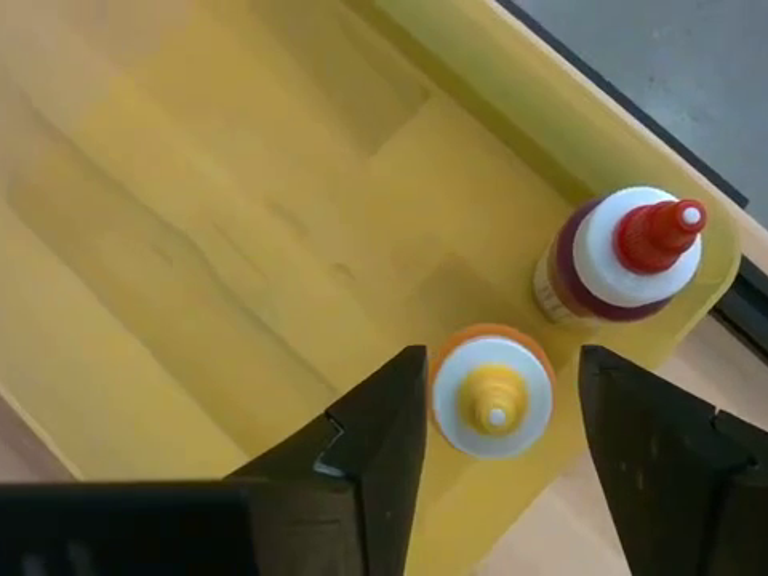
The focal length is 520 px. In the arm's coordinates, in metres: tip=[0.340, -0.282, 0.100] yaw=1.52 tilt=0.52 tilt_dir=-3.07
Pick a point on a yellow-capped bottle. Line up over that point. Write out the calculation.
Yellow-capped bottle: pixel (495, 397)
Spot straight below the gripper: (512, 372)
Offset right in the image ≈ -0.004 m
Offset up in the image ≈ -0.005 m
Image right, in the arm's axes = (cos(yaw), sin(yaw)) = (cos(1.52), sin(1.52)) = (0.051, 0.999)
Image up, in the arm's axes = (-sin(yaw), cos(yaw)) = (-0.999, 0.051)
Move = offset right × image right + offset up × image up = -0.004 × (0.051, 0.999) + (-0.005) × (-0.999, 0.051) = (0.005, -0.004) m
Target = tip + move = (0.340, -0.282) + (0.005, -0.004) = (0.345, -0.286) m
Length of the move = √(0.005² + (-0.004)²) = 0.006 m
Lined up to begin with (within 0.02 m)? 0.006 < 0.02, so yes
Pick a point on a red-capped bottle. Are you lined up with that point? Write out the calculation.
Red-capped bottle: pixel (628, 258)
Spot straight below the gripper: (512, 372)
Offset right in the image ≈ 0.027 m
Offset up in the image ≈ 0.026 m
Image right, in the arm's axes = (cos(yaw), sin(yaw)) = (cos(1.52), sin(1.52)) = (0.051, 0.999)
Image up, in the arm's axes = (-sin(yaw), cos(yaw)) = (-0.999, 0.051)
Move = offset right × image right + offset up × image up = 0.027 × (0.051, 0.999) + 0.026 × (-0.999, 0.051) = (-0.025, 0.028) m
Target = tip + move = (0.340, -0.282) + (-0.025, 0.028) = (0.315, -0.254) m
Length of the move = √((-0.025)² + 0.028²) = 0.038 m
Lined up (within 0.02 m)? 0.038 ≥ 0.02, so no
